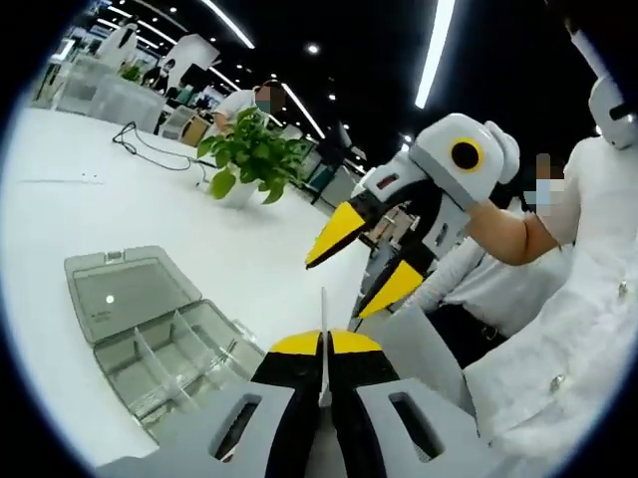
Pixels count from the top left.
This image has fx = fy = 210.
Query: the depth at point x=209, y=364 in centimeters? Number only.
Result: 17.7
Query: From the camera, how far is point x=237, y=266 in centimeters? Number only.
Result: 39.1
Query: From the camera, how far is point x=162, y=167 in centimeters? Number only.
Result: 50.8
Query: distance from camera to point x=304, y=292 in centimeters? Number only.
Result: 47.3
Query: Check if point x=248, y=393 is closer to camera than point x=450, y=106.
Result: Yes.
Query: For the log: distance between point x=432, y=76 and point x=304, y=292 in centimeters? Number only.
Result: 259.4
